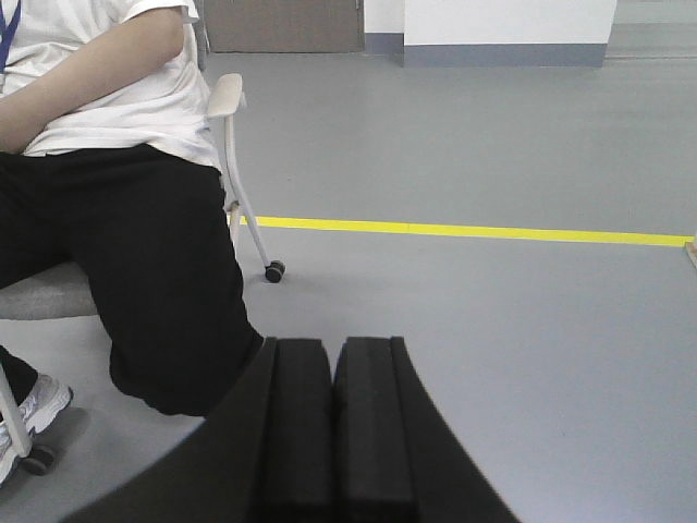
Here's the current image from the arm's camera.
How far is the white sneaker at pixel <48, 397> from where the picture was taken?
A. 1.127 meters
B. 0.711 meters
A.
